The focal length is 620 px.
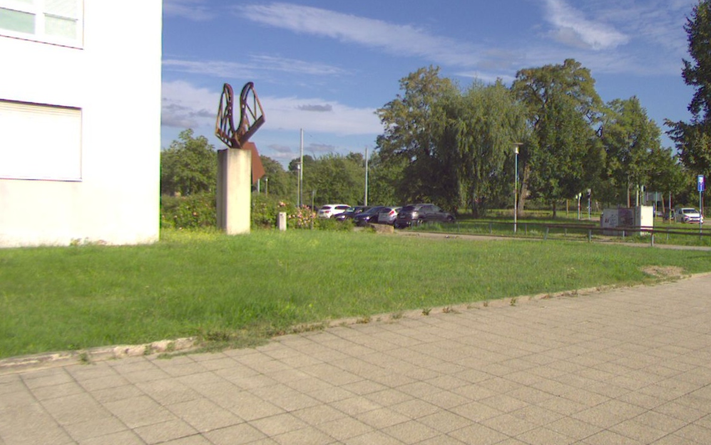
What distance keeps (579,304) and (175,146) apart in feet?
123

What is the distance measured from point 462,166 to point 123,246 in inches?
1446

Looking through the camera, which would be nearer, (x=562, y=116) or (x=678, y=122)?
(x=678, y=122)

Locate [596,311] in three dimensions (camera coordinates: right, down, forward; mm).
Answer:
(3170, 1124, 7859)

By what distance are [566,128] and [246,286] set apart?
40360mm

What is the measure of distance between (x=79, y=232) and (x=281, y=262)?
16.5 feet

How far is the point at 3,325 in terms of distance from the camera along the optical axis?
600 centimetres

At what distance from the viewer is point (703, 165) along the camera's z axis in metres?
26.3

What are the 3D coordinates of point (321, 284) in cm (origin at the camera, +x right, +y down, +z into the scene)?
(-44, 80, 858)

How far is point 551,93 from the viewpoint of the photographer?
1798 inches

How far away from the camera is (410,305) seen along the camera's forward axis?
24.8 ft

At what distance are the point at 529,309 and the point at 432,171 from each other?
139 feet

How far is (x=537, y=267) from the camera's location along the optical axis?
10.9 m

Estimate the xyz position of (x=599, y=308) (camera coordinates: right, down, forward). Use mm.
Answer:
(3296, 1123, 8091)

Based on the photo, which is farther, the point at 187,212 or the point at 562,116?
the point at 562,116

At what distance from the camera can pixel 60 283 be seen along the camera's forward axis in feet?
26.9

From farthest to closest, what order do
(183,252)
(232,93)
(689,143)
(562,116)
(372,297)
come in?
(562,116)
(689,143)
(232,93)
(183,252)
(372,297)

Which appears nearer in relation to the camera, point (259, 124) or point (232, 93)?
point (259, 124)

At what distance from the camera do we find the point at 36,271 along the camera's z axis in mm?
9256

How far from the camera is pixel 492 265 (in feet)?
37.0

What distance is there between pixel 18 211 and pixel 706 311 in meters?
12.7

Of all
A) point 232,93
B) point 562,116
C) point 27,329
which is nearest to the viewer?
point 27,329

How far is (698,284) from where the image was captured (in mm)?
10478
